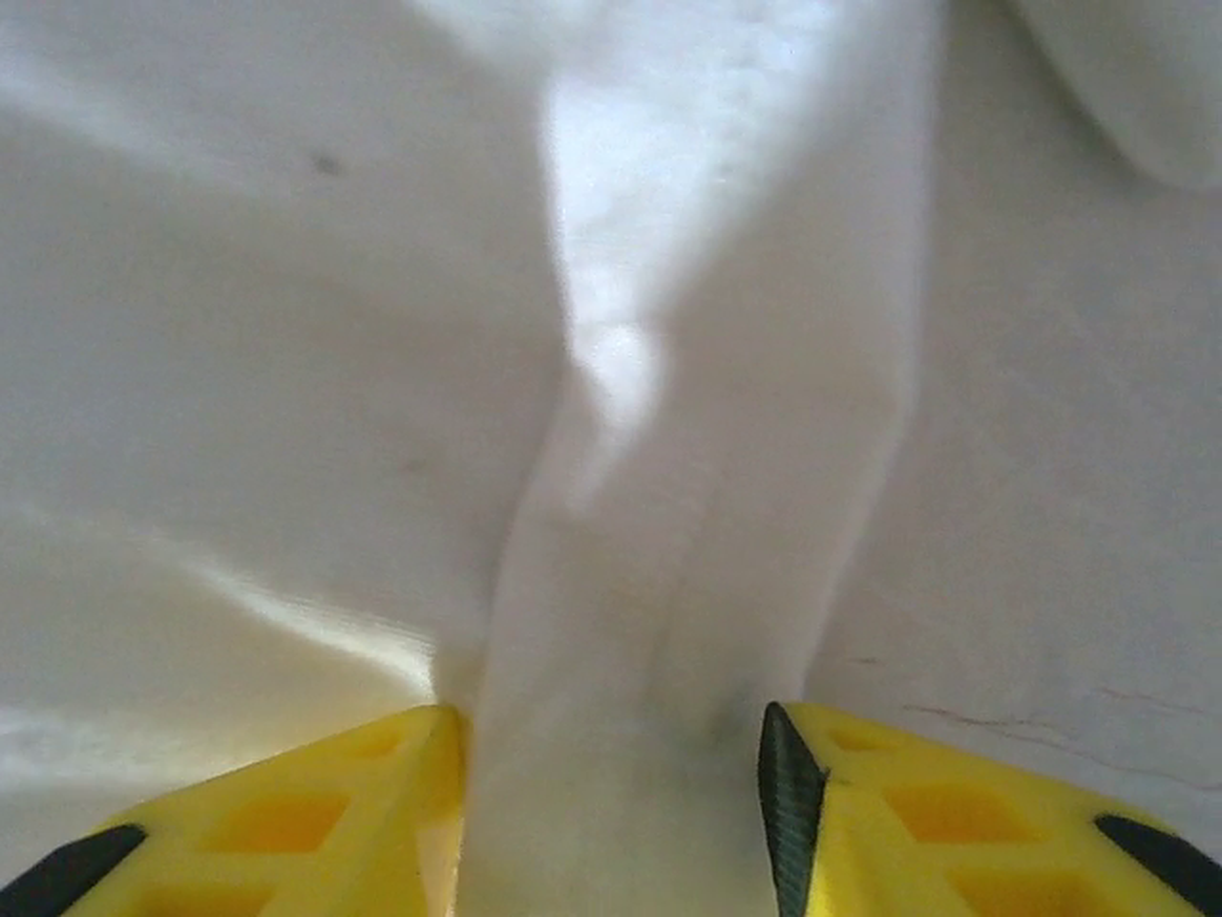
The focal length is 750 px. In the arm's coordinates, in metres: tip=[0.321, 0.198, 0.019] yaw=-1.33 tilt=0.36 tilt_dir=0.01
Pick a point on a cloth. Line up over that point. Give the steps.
Cloth: pixel (461, 352)
Spot straight below the gripper: (610, 722)
Error right in the picture: about -0.018 m
Error up in the picture: about 0.049 m
Picture right, in the arm's axes = (cos(yaw), sin(yaw)) = (cos(-1.33), sin(-1.33)) = (0.238, -0.971)
Picture up, in the arm's axes = (-sin(yaw), cos(yaw)) = (0.971, 0.238)
Move = error right * picture right + error up * picture up = -0.018 * (0.238, -0.971) + 0.049 * (0.971, 0.238) = (0.043, 0.029) m
New position = tip + move = (0.321, 0.198) + (0.043, 0.029) = (0.364, 0.227) m
Length of the move = sqrt(0.043^2 + 0.029^2) = 0.052 m
Lined up to begin with (within 0.02 m)? 0.052 >= 0.02, so no
